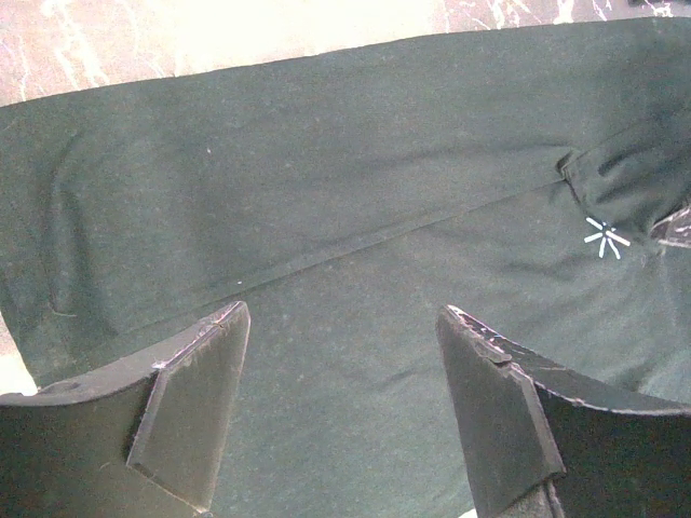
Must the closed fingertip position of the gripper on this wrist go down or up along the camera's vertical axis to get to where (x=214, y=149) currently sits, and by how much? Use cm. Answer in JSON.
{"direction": "up", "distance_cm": 9.4}

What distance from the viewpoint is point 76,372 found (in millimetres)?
256

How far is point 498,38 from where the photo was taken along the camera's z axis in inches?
13.40

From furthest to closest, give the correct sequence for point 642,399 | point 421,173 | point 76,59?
point 421,173, point 76,59, point 642,399

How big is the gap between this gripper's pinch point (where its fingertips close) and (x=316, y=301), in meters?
0.15

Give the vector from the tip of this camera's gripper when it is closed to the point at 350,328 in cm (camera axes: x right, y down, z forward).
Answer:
(0.4, 2.9, 16.2)

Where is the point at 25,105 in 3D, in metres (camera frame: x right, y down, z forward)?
(-0.187, -0.092, 0.242)

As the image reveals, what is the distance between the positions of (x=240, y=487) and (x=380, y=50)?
32.9cm

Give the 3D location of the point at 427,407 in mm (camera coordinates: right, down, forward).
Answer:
(64, 115, 334)

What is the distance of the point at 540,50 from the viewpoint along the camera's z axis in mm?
354

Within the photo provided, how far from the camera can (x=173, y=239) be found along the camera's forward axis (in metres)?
0.27

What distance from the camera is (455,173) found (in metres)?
0.33

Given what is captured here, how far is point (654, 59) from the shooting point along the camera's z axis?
397 millimetres

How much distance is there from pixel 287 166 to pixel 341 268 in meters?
0.08

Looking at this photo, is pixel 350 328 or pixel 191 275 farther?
pixel 350 328

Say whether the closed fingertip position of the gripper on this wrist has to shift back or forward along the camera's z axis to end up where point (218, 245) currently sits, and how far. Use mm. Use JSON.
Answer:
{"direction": "forward", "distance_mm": 130}

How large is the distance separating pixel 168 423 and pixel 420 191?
27.0 cm

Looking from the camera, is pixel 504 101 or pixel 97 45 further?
pixel 504 101

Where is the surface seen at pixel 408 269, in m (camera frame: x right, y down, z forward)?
(0.047, 0.005, 0.324)

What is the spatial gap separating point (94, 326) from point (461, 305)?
26.2cm

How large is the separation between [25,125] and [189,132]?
0.09m

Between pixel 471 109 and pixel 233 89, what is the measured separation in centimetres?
18.4

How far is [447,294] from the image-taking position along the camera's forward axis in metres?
0.34

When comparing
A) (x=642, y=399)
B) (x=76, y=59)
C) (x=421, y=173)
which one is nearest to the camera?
(x=642, y=399)

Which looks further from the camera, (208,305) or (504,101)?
(504,101)

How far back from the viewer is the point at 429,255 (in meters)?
0.33

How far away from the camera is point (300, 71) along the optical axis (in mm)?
291
